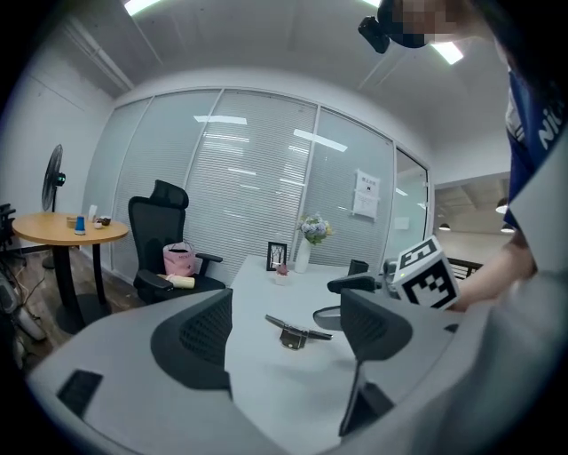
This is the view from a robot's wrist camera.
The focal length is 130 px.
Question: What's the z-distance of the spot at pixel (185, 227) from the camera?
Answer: 103.5 centimetres or so.

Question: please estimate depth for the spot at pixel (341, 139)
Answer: Looks like 121.6 centimetres.

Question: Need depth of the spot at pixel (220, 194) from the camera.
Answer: 107.3 centimetres.

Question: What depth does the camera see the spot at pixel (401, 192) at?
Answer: Estimated at 140.5 centimetres.

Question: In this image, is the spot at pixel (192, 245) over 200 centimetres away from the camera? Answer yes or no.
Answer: no

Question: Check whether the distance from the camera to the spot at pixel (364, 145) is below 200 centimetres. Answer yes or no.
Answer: yes

